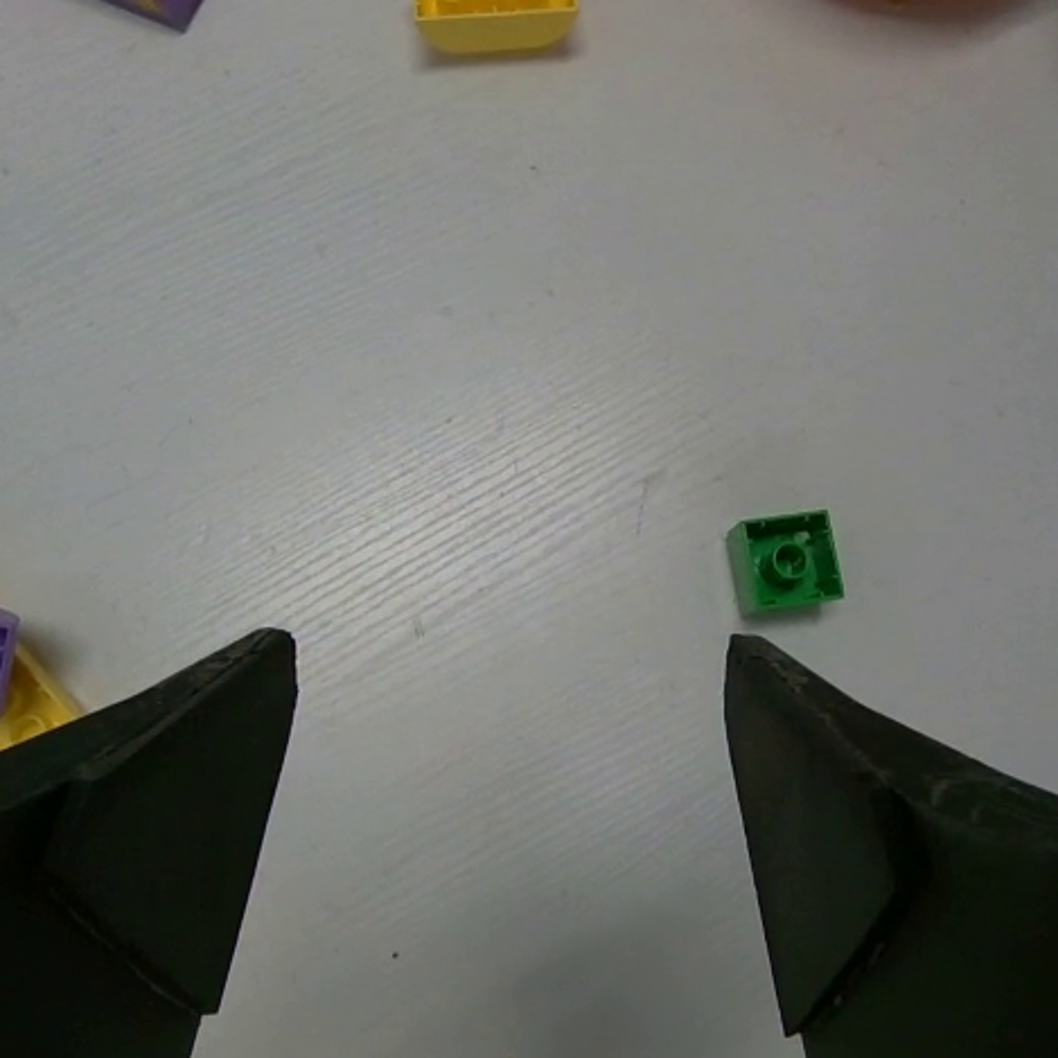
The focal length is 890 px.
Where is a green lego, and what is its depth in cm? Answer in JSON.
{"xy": [783, 558], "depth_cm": 31.7}
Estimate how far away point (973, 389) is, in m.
0.346
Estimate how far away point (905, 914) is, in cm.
7.5
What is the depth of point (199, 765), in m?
0.109
